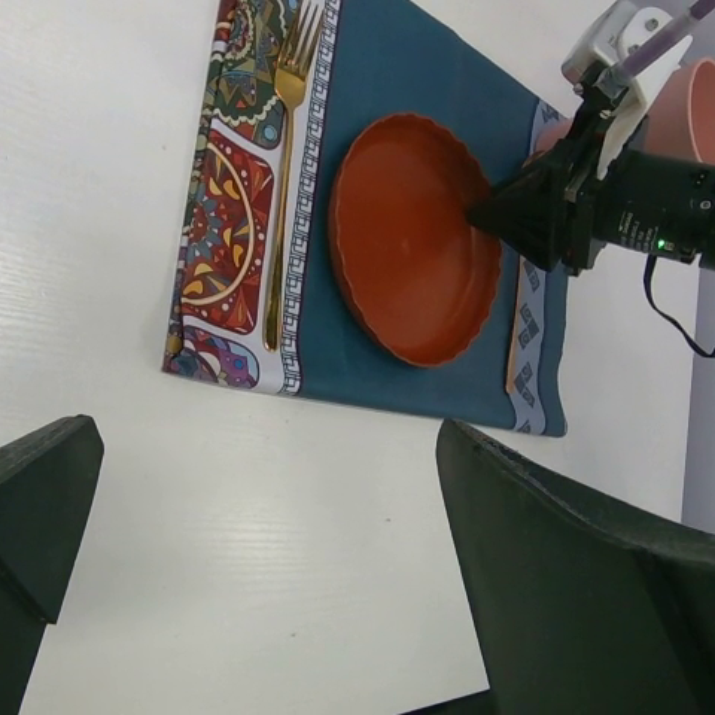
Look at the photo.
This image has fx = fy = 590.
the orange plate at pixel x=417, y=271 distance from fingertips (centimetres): 30.6
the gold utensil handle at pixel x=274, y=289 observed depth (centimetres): 35.0
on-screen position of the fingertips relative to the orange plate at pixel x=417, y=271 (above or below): below
